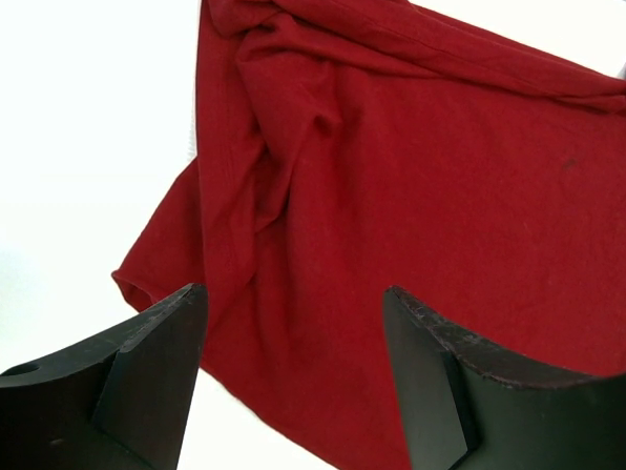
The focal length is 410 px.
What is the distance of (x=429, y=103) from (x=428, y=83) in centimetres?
1.7

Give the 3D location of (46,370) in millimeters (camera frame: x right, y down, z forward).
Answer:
(-48, 24, 72)

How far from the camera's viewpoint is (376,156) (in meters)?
0.331

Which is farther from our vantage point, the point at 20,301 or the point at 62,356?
the point at 20,301

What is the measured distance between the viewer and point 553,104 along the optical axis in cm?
37.9

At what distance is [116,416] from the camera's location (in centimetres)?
7.9

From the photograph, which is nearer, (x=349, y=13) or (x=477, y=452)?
(x=477, y=452)

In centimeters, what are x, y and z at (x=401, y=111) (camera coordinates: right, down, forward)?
(7.3, -10.1, 34.2)

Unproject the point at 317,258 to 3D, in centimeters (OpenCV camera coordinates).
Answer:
(0.3, 1.7, 30.1)

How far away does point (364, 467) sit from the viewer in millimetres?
310

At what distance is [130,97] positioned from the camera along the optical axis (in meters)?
0.303

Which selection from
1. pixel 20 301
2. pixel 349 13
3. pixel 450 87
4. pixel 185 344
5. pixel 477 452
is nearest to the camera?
pixel 477 452

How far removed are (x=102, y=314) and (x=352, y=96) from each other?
0.810ft

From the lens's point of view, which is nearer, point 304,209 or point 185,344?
point 185,344

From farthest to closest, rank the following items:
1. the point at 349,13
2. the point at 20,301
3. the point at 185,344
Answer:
1. the point at 349,13
2. the point at 20,301
3. the point at 185,344

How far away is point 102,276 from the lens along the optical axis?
0.940 ft

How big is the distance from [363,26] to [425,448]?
0.303m

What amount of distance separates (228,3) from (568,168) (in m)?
0.324

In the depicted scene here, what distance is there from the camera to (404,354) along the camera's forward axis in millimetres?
116

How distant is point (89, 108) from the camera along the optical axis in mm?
296

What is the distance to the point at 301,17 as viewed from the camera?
308 mm

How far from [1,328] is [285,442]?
212mm
